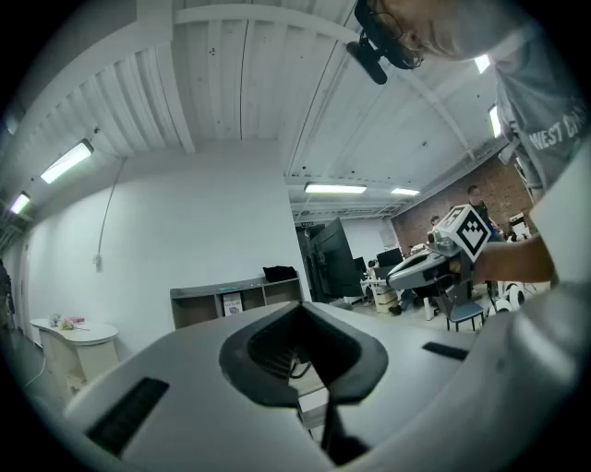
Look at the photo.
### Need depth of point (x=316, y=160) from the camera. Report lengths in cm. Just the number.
206.0

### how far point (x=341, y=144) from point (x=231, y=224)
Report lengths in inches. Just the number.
73.8

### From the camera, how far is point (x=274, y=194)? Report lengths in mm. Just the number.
1254

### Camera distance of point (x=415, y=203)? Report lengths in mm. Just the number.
3991

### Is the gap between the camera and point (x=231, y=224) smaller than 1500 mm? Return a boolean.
True

